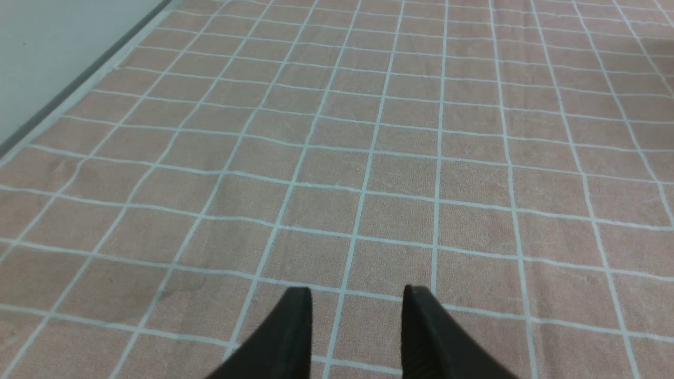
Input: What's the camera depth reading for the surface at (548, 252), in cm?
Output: 27.5
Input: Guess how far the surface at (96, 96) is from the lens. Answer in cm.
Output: 38.6
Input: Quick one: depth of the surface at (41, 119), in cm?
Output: 36.4
